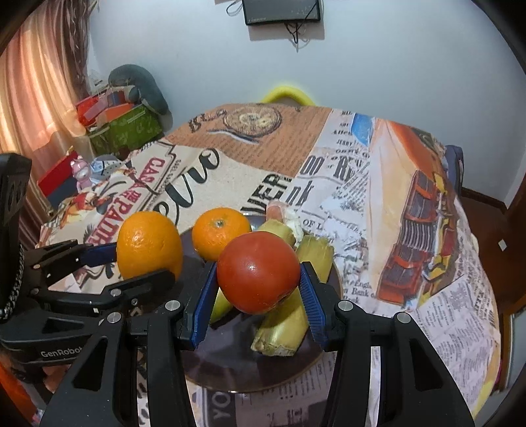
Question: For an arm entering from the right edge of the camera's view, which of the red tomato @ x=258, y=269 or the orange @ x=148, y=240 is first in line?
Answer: The red tomato

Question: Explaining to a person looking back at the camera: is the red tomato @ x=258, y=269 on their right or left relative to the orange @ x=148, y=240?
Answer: Left

